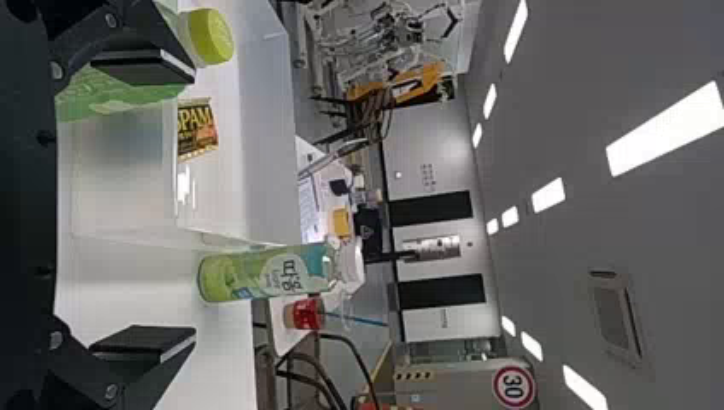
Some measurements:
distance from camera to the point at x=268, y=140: 0.56 m
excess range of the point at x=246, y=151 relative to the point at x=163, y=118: 0.31 m
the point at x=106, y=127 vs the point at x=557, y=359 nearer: The point at x=106, y=127
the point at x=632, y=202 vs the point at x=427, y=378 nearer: The point at x=632, y=202
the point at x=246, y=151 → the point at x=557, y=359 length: 5.56 m
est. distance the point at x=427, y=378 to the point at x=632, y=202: 3.84 m
